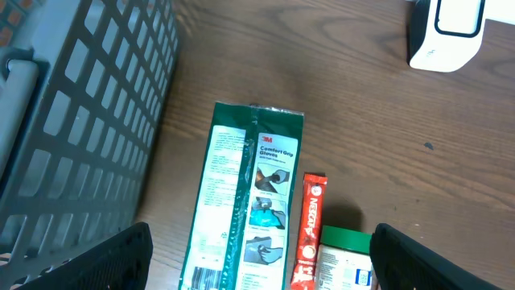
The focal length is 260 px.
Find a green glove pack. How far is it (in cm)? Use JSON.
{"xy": [236, 250], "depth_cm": 34.3}
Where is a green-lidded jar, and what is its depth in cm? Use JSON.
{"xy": [344, 263], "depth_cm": 30.0}
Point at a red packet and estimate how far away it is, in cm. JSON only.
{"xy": [315, 181], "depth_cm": 37.9}
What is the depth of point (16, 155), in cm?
12.8
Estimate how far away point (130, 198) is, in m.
0.311
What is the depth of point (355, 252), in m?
0.302
